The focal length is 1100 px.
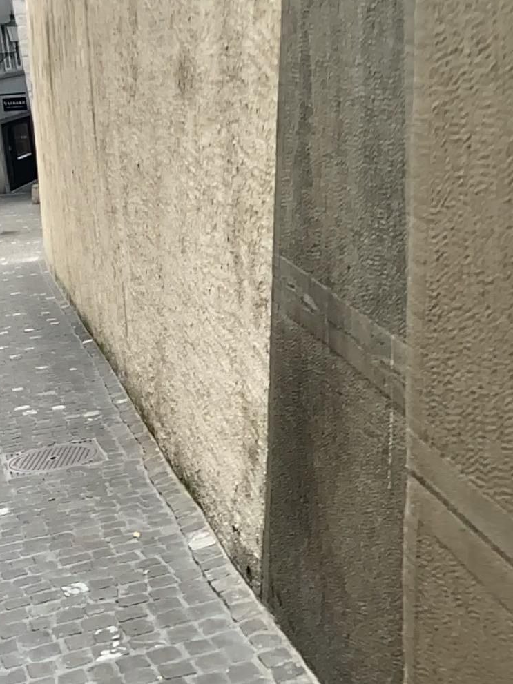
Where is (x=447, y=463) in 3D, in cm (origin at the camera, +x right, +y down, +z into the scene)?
(26, 16, 149)

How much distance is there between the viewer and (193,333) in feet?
13.2

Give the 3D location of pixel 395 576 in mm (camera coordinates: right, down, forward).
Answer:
(282, 476, 2215)

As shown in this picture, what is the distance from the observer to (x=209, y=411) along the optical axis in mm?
3882

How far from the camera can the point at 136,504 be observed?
15.3 ft

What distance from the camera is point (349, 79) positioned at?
2.07 metres

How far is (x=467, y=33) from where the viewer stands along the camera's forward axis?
1294 mm

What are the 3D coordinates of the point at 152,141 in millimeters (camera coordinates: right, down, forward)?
(-444, -845, 4731)

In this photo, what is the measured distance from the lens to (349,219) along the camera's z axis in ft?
7.16

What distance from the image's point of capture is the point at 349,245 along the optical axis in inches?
86.8

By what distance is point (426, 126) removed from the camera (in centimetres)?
141

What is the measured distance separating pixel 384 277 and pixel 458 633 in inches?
29.3

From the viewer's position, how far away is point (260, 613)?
3386 mm
